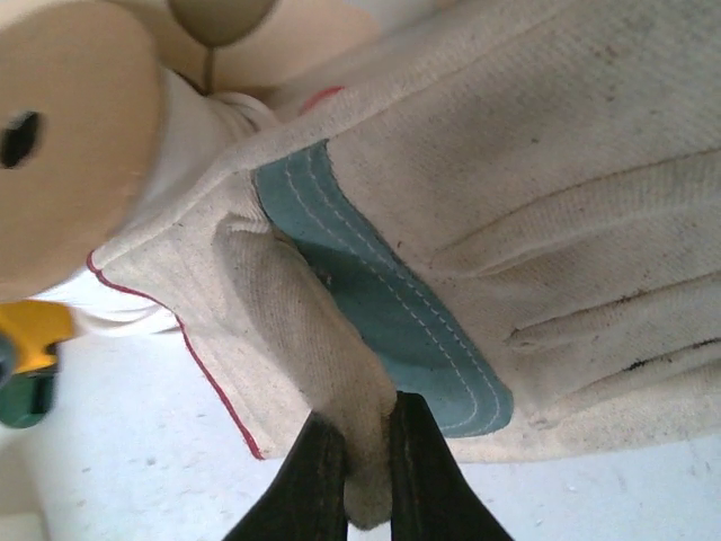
If you stretched a string from pixel (99, 23) straight to pixel (395, 45), how long would it be?

18.4 cm

What's the depth to pixel (42, 196)?

21.1 cm

What's the range from the camera to pixel (395, 45)?

30.9 cm

Which is at less depth: pixel (329, 68) or pixel (99, 23)?

pixel (99, 23)

